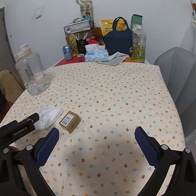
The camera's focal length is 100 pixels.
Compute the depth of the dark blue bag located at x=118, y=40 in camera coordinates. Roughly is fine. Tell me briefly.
In camera coordinates, the dark blue bag located at x=118, y=40 has a depth of 52 cm.
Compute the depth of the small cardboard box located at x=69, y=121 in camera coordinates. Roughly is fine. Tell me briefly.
In camera coordinates, the small cardboard box located at x=69, y=121 has a depth of 22 cm.
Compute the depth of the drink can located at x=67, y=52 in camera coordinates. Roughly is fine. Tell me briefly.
In camera coordinates, the drink can located at x=67, y=52 has a depth of 62 cm.
